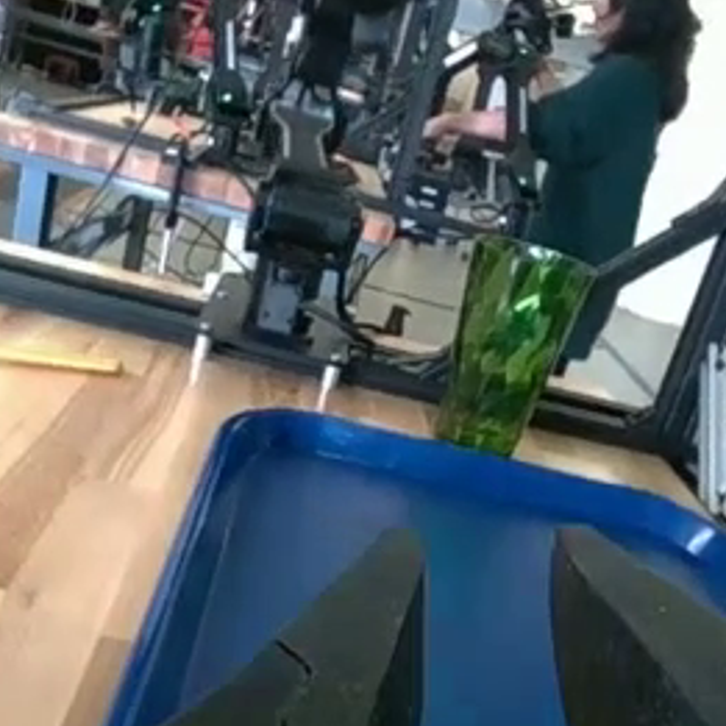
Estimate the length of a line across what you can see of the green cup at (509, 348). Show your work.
True size ≈ 7.6 cm
Opposite edges: (458, 334), (554, 361)
Apparent size = √((554 − 458)² + (361 − 334)²) = 100 px
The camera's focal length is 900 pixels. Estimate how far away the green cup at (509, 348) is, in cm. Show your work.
Distance = focal length × true size ÷ apparent size = 900 × 7.6 ÷ 100 = 68.4 cm
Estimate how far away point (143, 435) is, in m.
0.57
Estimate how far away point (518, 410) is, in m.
0.70
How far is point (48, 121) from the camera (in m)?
1.67
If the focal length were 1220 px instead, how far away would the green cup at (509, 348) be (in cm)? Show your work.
Distance = focal length × true size ÷ apparent size = 1220 × 7.6 ÷ 100 = 92.7 cm
